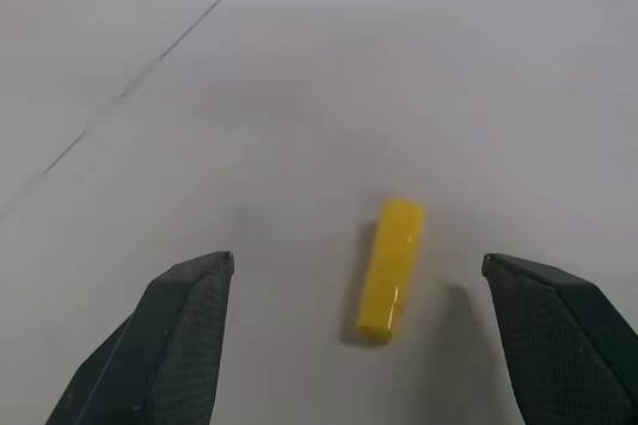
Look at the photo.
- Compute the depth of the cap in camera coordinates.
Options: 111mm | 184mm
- 111mm
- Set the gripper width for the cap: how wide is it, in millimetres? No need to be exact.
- 11mm
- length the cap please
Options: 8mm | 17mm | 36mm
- 36mm
